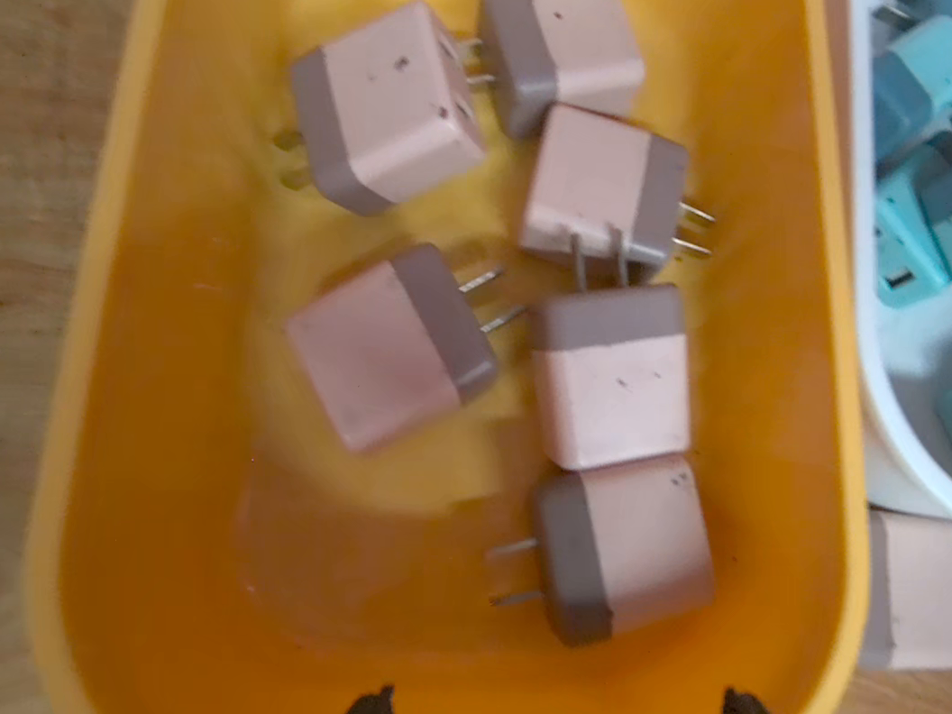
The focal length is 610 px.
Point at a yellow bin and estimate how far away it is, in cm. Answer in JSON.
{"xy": [253, 574], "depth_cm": 16.6}
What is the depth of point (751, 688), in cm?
13.9
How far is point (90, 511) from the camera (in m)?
0.11
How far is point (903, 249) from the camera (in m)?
0.20
